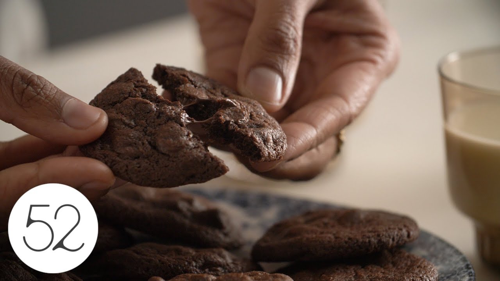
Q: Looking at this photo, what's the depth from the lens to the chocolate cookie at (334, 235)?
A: Looks like 33.7 cm.
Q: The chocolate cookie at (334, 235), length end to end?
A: I'd say 7.2 cm.
